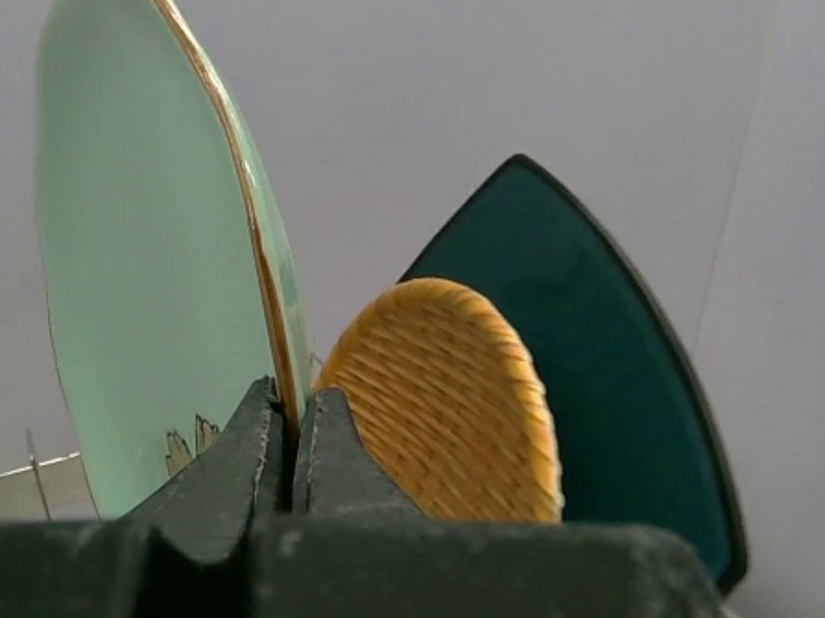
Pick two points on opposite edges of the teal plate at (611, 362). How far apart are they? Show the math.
Real span ~ 17.1 cm
Opposite edges: (469, 199), (730, 589)
Apparent span = sqrt((730 - 469)**2 + (589 - 199)**2) = 469 px
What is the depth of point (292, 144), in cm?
44.2
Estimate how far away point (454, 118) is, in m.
0.486
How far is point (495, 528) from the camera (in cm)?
3.4
